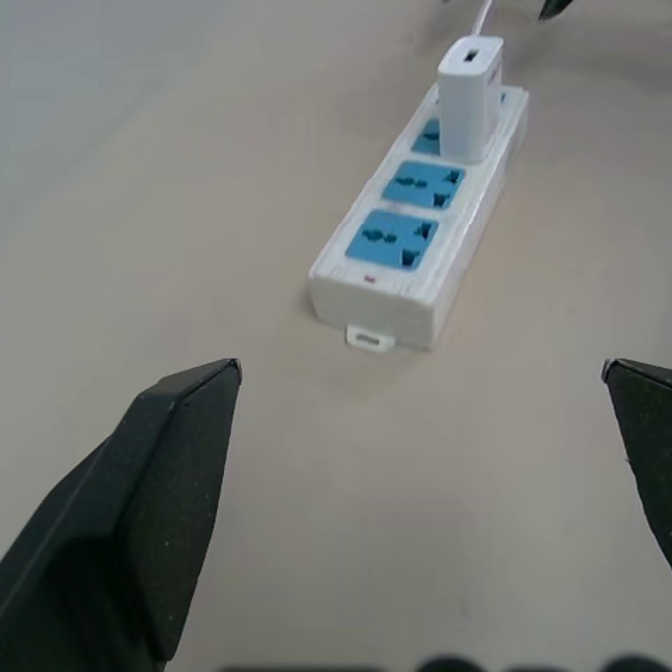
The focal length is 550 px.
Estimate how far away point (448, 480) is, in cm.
20.2
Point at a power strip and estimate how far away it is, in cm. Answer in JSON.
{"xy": [385, 279], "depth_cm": 22.3}
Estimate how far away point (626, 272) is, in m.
0.264
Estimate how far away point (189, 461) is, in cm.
7.6
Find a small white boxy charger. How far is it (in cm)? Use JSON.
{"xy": [469, 73], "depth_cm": 23.5}
